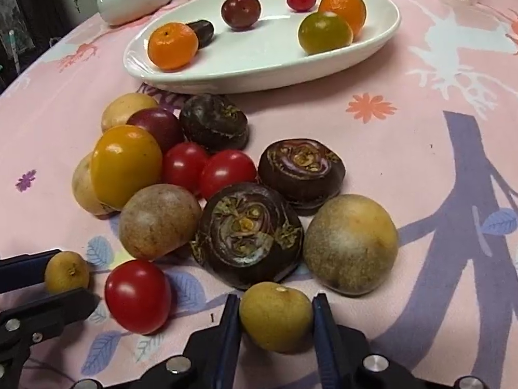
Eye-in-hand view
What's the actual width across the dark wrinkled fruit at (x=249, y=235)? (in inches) The breadth of the dark wrinkled fruit at (x=249, y=235) is about 1.8 inches.
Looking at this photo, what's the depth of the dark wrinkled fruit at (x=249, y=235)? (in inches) The dark wrinkled fruit at (x=249, y=235) appears at a camera distance of 5.0 inches.
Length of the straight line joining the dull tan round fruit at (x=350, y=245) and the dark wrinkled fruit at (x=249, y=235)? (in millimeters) A string stretched from the dull tan round fruit at (x=350, y=245) to the dark wrinkled fruit at (x=249, y=235) would measure 40 millimeters.
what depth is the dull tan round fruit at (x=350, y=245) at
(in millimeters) In camera coordinates, the dull tan round fruit at (x=350, y=245) has a depth of 118 millimeters.
